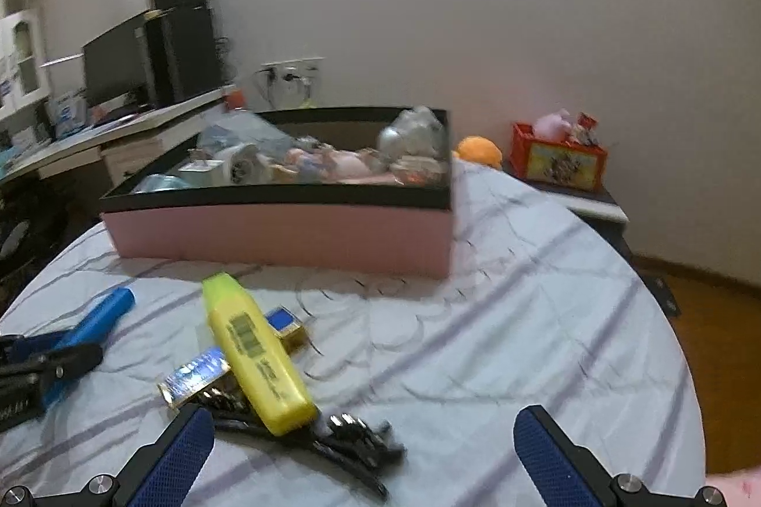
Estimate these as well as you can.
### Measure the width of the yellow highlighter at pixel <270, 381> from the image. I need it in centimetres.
2.4

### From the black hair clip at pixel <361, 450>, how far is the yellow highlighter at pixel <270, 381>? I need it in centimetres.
4.3

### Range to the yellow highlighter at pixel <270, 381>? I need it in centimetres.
13.4

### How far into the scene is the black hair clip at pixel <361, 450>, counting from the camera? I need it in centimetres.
12.6

